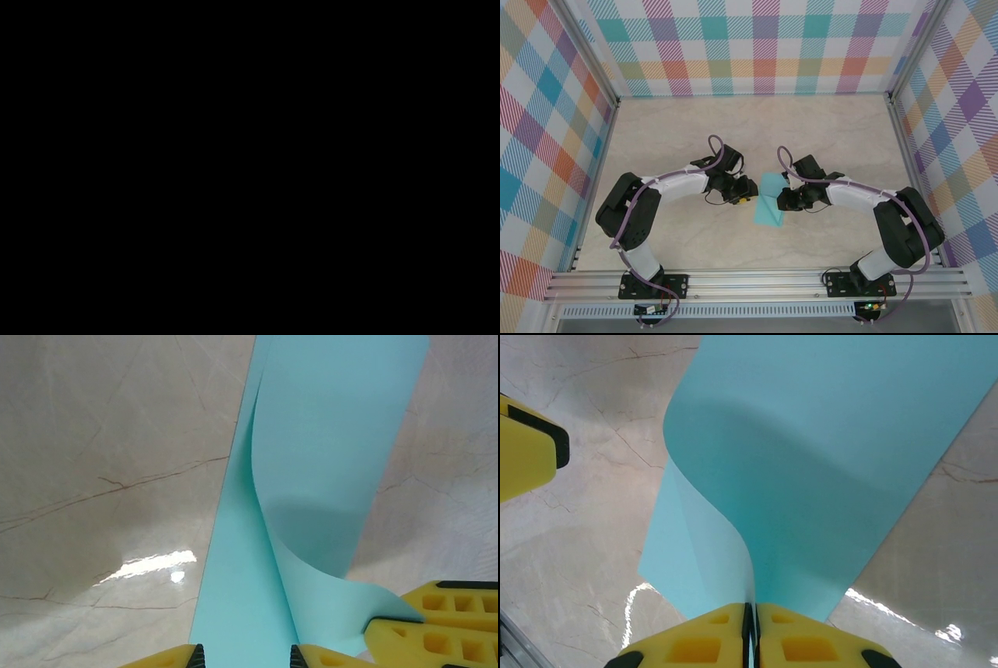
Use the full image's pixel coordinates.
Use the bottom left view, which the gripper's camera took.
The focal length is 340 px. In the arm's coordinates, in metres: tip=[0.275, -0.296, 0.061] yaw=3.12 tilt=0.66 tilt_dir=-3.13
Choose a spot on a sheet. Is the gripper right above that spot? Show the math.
Sheet: pixel (317, 457)
Where the gripper would land: (175, 592)
Gap right in the image ≈ 0.070 m
Gap up in the image ≈ 0.041 m
Image right, in the arm's axes = (cos(yaw), sin(yaw)) = (cos(3.12), sin(3.12)) = (-1.000, 0.022)
Image up, in the arm's axes = (-sin(yaw), cos(yaw)) = (-0.022, -1.000)
Move = gap right * image right + gap up * image up = 0.070 * (-1.000, 0.022) + 0.041 * (-0.022, -1.000) = (-0.071, -0.039) m
Target = tip + move = (0.275, -0.296) + (-0.071, -0.039) = (0.204, -0.335) m
Distance to move = sqrt((-0.071)^2 + (-0.039)^2) = 0.081 m
Lined up (within 0.02 m)? 0.081 >= 0.02, so no
